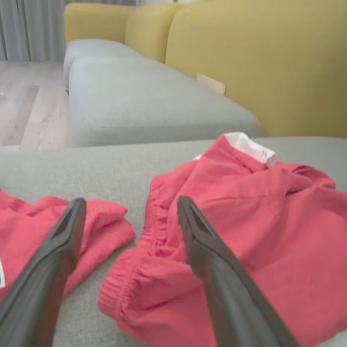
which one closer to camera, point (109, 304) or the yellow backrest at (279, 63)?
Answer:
Point (109, 304).
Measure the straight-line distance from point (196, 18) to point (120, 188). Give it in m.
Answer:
1.214 m.
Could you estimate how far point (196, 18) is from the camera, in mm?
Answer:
1203 mm.
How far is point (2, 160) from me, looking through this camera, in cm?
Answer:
31.3 cm.
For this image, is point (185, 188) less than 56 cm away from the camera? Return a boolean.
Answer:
True
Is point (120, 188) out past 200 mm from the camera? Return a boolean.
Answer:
True
